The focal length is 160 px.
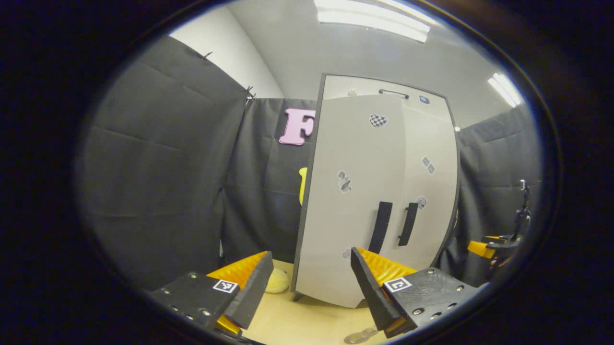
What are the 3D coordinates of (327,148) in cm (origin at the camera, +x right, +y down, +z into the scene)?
(5.6, -8.4, 42.0)

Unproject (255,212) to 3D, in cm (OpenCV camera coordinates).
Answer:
(-33.0, 27.5, 91.1)

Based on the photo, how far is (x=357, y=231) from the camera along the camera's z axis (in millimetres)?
372

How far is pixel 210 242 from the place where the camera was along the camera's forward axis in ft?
2.49

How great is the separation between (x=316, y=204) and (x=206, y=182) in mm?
738

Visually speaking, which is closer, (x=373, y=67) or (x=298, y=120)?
(x=298, y=120)

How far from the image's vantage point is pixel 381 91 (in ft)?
1.35

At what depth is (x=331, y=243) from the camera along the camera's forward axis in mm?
384

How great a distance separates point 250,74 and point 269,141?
1.10 meters

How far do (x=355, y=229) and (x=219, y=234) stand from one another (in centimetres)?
89.2

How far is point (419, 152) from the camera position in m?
0.36

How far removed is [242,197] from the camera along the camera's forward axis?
3.025 ft

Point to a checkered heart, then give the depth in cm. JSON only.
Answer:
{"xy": [377, 120], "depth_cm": 39.3}

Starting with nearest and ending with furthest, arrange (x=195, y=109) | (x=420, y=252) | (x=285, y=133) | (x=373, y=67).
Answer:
(x=420, y=252), (x=195, y=109), (x=285, y=133), (x=373, y=67)

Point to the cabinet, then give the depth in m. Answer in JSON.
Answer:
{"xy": [379, 191], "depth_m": 0.371}

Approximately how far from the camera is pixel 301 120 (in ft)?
3.33

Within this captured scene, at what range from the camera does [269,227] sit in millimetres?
899

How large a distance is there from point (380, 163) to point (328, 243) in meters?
0.29

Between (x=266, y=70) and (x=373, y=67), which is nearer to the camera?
(x=373, y=67)
